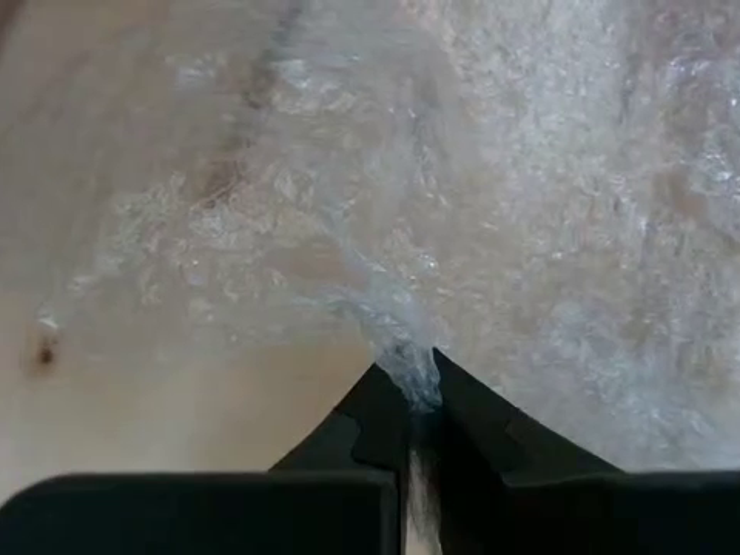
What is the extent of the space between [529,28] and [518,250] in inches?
3.04

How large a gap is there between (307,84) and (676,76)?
0.405 feet

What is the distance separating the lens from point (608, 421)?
145 mm

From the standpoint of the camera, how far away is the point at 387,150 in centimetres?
15.6

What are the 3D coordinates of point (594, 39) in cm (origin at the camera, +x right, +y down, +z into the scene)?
(7.6, -8.0, 16.8)

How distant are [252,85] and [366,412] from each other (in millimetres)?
123

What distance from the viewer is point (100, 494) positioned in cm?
3.4

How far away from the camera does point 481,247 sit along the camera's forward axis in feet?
0.499

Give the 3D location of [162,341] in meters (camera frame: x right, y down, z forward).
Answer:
(-0.060, 0.019, 0.145)

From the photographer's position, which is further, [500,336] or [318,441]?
[500,336]

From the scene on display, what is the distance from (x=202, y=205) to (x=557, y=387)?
11.8 centimetres

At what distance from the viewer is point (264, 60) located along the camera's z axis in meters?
0.160

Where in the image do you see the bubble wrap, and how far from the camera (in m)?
(406, 367), 0.092 m

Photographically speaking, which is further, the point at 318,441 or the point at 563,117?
the point at 563,117

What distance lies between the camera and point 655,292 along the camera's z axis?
15.3 centimetres

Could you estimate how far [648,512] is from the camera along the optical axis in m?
0.035

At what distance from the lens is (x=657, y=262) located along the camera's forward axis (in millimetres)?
155
